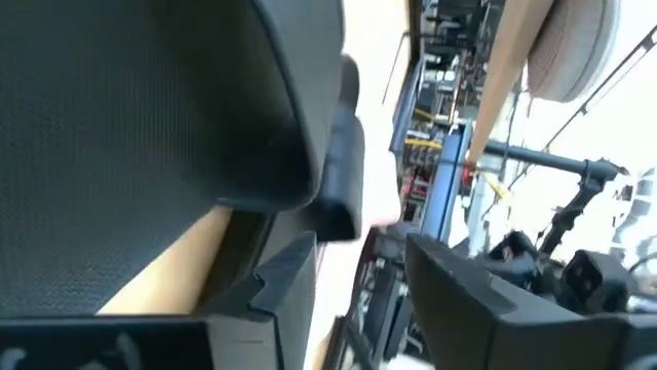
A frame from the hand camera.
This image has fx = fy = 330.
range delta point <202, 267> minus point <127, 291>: 0.044 meters
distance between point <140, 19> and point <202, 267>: 0.123 meters
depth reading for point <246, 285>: 0.069 meters
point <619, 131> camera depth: 2.435 meters
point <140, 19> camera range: 0.110 meters
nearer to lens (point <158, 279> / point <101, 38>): Point <101, 38>
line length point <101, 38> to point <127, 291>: 0.098 meters
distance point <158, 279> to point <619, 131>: 3.214 meters
